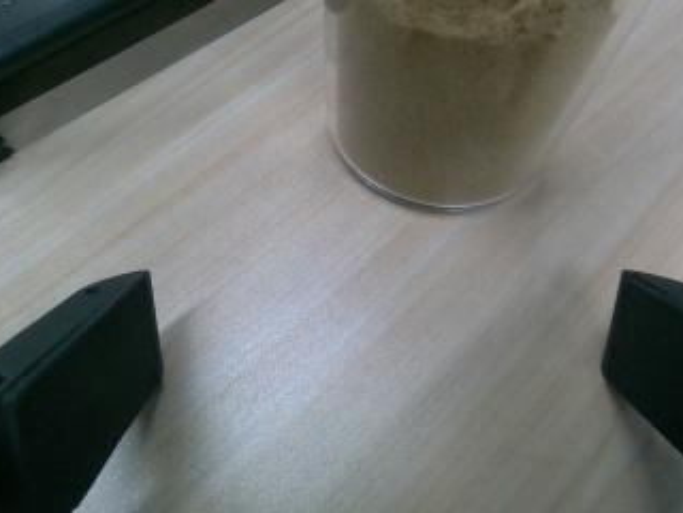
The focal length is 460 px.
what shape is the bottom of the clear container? round
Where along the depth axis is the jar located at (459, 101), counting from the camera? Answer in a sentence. The distance from the camera to the jar located at (459, 101) is 3.1 inches.
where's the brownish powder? The powder is inside the clear container.
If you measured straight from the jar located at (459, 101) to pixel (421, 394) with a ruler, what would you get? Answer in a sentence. As the crow flies, the jar located at (459, 101) to pixel (421, 394) is 2.1 inches.
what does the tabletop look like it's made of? light wood or wood-look laminate
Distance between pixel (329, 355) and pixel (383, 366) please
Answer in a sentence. The straight-line distance between pixel (329, 355) and pixel (383, 366) is 0.4 inches.
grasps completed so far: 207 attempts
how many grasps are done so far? 207 attempts
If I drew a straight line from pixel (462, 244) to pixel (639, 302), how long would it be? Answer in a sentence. A straight line from pixel (462, 244) to pixel (639, 302) would be 1.5 inches long.
